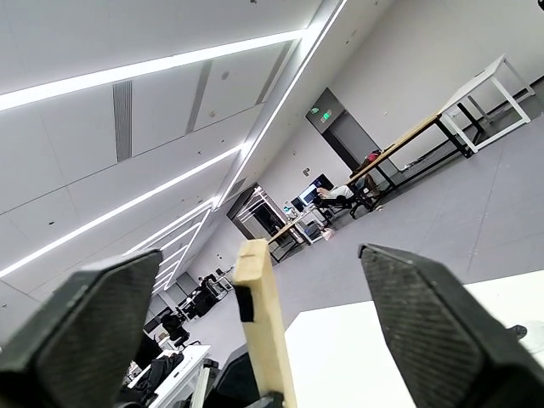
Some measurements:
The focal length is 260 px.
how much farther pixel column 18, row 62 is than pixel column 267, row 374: 1239 millimeters
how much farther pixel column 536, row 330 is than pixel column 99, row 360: 264 millimeters
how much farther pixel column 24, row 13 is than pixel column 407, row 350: 1163 millimeters
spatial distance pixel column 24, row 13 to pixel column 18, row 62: 275 millimeters
